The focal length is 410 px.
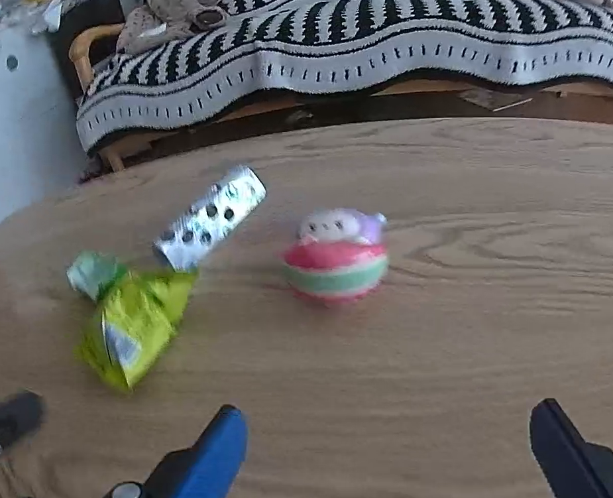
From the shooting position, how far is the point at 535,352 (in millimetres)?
188

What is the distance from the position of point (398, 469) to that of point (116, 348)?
0.17 meters

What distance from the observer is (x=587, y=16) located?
0.72 m

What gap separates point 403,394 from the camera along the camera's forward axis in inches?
7.58

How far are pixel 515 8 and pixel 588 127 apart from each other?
0.66 metres

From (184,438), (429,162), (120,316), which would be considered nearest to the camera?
(184,438)

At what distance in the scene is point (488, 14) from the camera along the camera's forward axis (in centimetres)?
78.8

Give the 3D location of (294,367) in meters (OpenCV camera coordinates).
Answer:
(-0.008, 0.065, 0.222)

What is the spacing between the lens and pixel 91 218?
43.5 centimetres

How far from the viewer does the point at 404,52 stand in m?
0.87

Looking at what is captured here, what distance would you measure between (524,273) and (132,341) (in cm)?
24.8

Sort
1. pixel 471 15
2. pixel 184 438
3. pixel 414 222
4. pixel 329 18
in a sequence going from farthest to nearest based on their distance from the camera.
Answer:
pixel 329 18, pixel 471 15, pixel 414 222, pixel 184 438

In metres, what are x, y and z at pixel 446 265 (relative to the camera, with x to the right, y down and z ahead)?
(0.090, 0.010, 0.251)

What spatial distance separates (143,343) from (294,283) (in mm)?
101

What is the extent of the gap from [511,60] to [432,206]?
0.76 metres

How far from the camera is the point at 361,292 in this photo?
0.23 metres

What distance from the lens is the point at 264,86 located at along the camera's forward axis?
0.95m

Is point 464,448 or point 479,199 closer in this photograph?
point 464,448

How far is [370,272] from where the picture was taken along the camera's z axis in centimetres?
22.5

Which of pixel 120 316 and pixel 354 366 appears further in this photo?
pixel 120 316

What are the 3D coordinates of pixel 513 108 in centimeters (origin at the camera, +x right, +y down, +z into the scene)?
(76.6, -57.2, 136.2)

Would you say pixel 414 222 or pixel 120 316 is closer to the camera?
pixel 120 316

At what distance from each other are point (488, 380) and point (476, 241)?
0.355 ft
